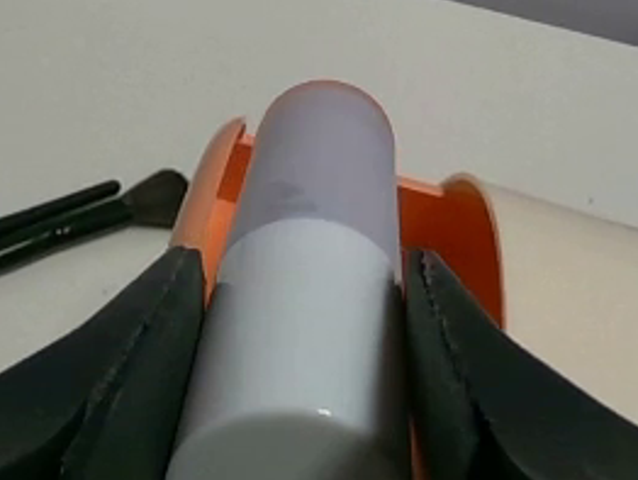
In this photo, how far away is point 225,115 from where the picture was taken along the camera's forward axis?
22.44 inches

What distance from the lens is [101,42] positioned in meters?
0.583

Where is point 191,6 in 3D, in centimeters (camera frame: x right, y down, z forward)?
(-8.4, -15.5, 62.3)

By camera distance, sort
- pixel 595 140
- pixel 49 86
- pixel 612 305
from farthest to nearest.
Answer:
pixel 595 140 → pixel 49 86 → pixel 612 305

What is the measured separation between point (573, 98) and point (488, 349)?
0.585 metres

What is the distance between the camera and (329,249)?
0.450ft

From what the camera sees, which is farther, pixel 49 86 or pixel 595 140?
pixel 595 140

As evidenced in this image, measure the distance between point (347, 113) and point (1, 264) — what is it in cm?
32.2

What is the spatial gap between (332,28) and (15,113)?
22.1 cm

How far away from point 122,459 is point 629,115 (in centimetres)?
62.3

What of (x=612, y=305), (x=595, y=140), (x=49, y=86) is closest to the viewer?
(x=612, y=305)

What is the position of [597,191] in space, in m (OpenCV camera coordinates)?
(0.179, -0.032, 0.604)

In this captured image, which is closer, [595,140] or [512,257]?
[512,257]

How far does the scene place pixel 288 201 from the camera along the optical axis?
0.151 meters

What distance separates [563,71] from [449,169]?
0.150 meters

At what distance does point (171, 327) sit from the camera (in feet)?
0.379

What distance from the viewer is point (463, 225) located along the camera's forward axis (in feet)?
0.870

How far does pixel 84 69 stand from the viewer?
567 millimetres

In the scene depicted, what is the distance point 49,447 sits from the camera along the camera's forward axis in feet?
0.249

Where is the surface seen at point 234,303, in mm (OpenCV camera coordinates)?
(-11, 8, 129)

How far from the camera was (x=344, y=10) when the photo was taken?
0.656 meters

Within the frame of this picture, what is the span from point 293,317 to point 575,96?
22.75 inches
